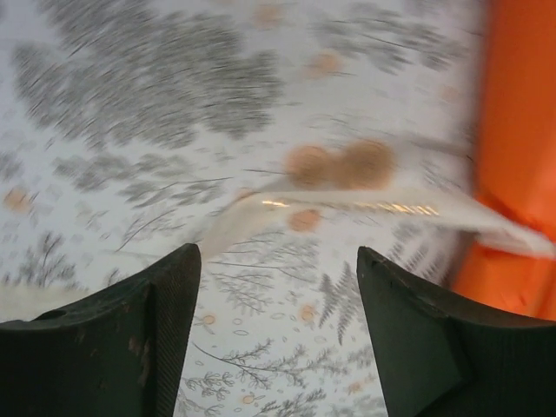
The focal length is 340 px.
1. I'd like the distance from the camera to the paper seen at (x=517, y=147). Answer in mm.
About 207 millimetres from the camera.
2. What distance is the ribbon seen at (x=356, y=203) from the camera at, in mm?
Depth: 254 millimetres.
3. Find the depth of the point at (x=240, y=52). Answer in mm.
The depth is 211 millimetres.
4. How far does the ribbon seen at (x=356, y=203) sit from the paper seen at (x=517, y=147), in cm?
Around 10.5 centimetres.
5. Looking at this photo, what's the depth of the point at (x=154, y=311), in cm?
It's 9.5 centimetres away.
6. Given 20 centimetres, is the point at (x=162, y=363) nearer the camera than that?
Yes
